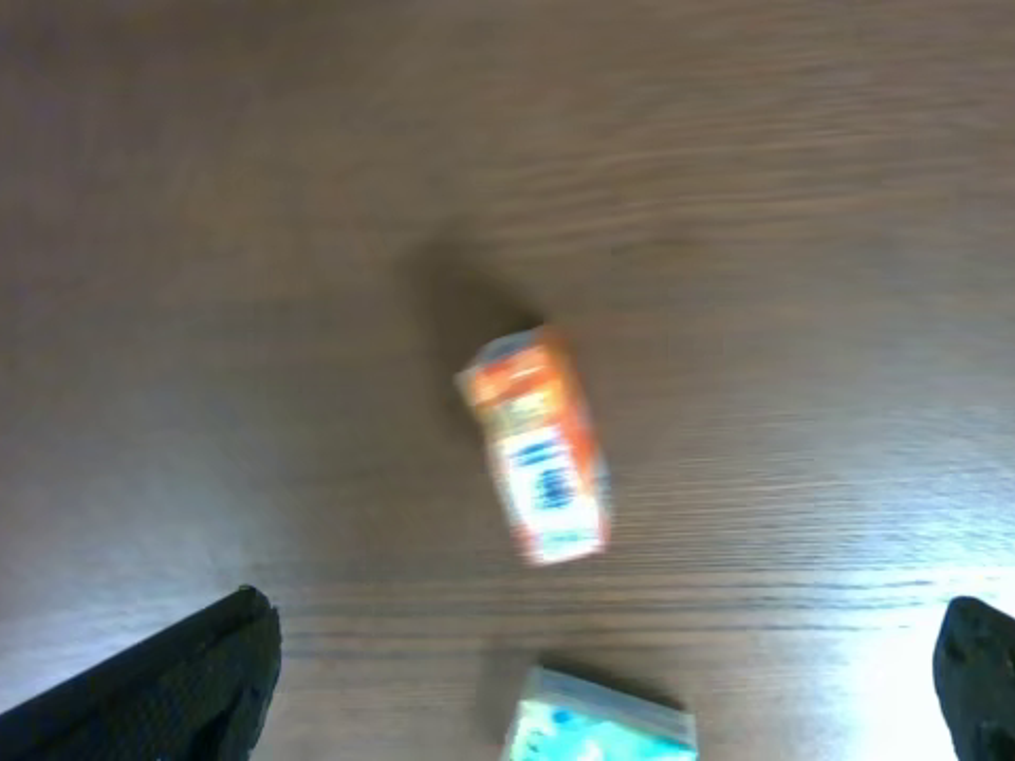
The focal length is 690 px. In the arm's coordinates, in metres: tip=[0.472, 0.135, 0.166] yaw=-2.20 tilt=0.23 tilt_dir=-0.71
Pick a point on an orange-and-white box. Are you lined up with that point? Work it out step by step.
Orange-and-white box: pixel (519, 383)
Going straight down, the gripper lands at: (599, 379)
Error right in the image ~ -0.025 m
Error up in the image ~ 0.009 m
Image right, in the arm's axes = (cos(yaw), sin(yaw)) = (cos(-2.20), sin(-2.20)) = (-0.589, -0.808)
Image up, in the arm's axes = (-sin(yaw), cos(yaw)) = (0.808, -0.589)
Move = error right * image right + error up * image up = -0.025 * (-0.589, -0.808) + 0.009 * (0.808, -0.589) = (0.022, 0.015) m
New position = tip + move = (0.472, 0.135) + (0.022, 0.015) = (0.494, 0.150) m
Distance to move = sqrt(0.022**2 + 0.015**2) = 0.027 m
Lined up (within 0.02 m)? 0.027 >= 0.02, so no
